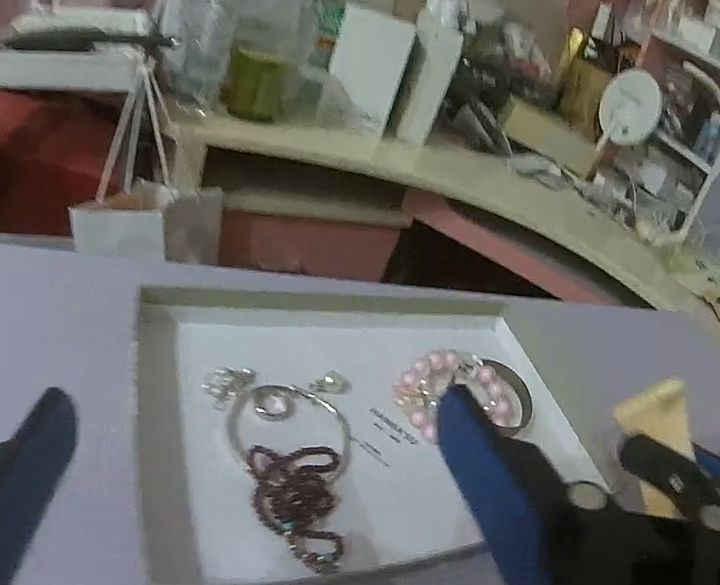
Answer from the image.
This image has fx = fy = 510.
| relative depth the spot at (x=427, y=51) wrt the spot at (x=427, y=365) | 15.0 inches |
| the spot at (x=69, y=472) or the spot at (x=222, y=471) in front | the spot at (x=69, y=472) |
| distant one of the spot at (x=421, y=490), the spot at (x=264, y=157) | the spot at (x=264, y=157) |
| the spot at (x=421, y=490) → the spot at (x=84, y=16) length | 32.2 inches |
